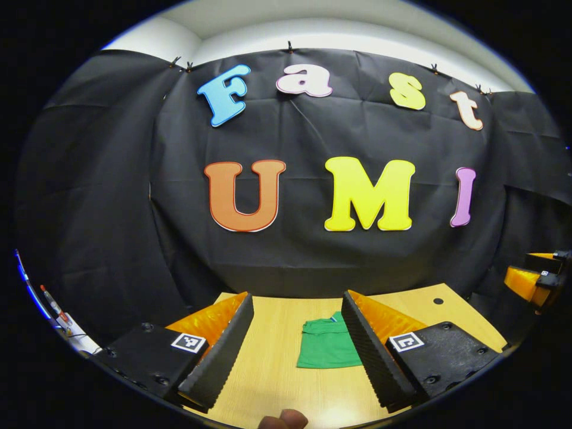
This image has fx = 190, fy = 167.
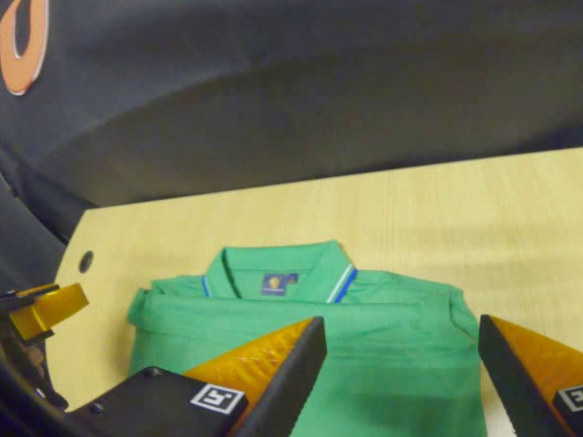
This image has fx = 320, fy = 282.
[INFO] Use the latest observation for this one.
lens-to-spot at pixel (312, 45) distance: 24.0 centimeters.
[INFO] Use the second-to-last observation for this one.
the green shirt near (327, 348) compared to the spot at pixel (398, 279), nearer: The green shirt near (327, 348).
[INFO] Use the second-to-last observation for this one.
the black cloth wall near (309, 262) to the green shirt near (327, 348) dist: 36.4 centimeters.
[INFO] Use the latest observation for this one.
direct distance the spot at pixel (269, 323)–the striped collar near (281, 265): 7.3 centimeters.
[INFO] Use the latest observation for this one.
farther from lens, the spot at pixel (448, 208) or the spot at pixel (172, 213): The spot at pixel (172, 213).
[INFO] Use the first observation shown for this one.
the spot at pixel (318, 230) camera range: 65.5 centimeters.
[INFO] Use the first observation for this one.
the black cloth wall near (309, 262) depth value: 68.6 centimeters.
